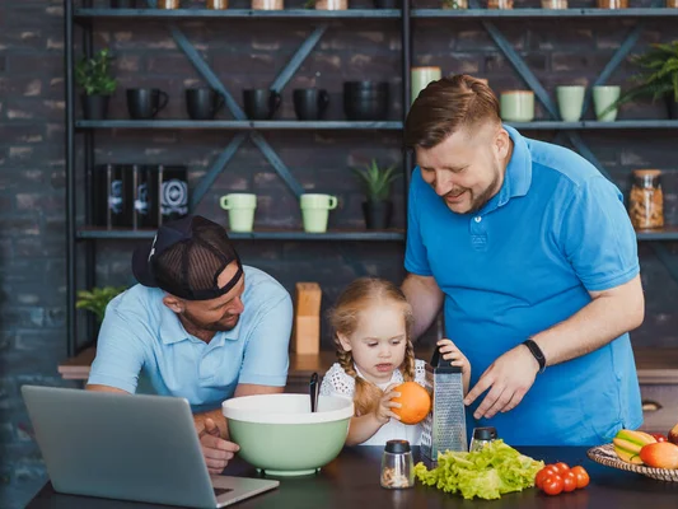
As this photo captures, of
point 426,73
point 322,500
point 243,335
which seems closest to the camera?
point 322,500

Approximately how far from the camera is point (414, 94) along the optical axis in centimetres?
405

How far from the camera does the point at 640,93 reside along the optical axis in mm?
4092

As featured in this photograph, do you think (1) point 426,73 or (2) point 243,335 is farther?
(1) point 426,73

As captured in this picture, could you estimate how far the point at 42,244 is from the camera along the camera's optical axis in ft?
14.5

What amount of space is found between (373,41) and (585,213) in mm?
2045

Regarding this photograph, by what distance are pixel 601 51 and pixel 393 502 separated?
2908mm

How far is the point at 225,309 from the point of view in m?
2.46

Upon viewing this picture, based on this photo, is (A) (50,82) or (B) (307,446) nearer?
(B) (307,446)

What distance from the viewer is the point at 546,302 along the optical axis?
103 inches

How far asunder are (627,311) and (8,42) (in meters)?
2.90

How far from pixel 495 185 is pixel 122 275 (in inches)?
89.6

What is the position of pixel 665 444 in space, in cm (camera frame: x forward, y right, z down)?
(196, 59, 34)

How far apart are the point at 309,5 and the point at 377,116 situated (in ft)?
1.59

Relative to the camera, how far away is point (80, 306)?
4064 millimetres

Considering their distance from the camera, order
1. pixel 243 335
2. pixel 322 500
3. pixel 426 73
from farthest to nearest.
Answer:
1. pixel 426 73
2. pixel 243 335
3. pixel 322 500

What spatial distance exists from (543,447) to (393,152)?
2.23 metres

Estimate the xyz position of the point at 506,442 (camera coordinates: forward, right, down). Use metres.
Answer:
(2.70, 0.42, 0.46)

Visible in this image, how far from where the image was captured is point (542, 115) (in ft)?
14.3

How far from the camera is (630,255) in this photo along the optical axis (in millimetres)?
2514

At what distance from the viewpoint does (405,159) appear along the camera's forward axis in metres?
4.02

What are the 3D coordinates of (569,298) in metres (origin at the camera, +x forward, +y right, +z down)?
(2.60, 0.55, 0.10)

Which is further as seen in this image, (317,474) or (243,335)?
(243,335)
